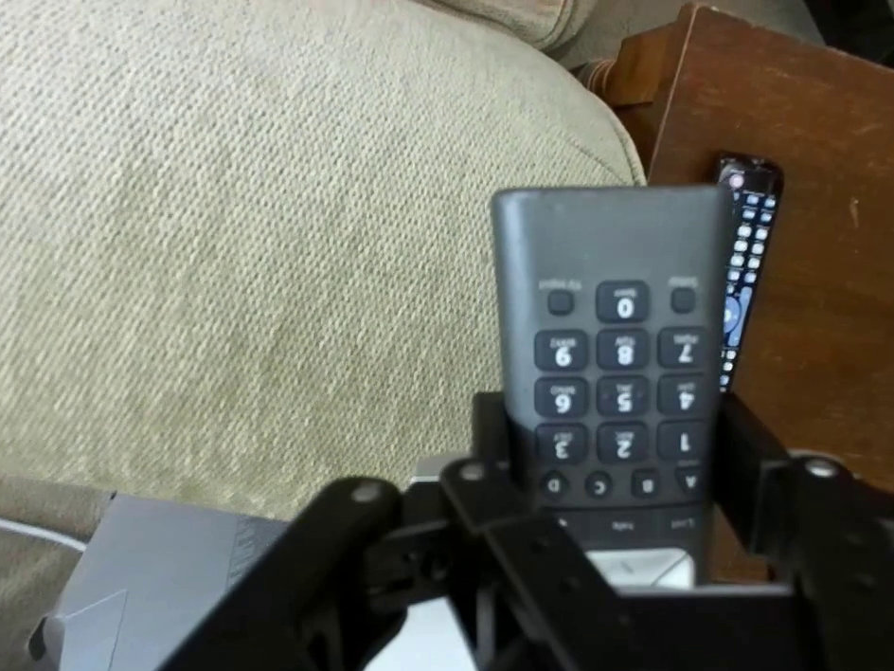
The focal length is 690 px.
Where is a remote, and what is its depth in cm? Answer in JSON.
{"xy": [613, 252], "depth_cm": 14.3}
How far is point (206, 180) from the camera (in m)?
0.27
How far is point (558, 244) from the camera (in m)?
0.14
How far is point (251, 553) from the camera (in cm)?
53.0
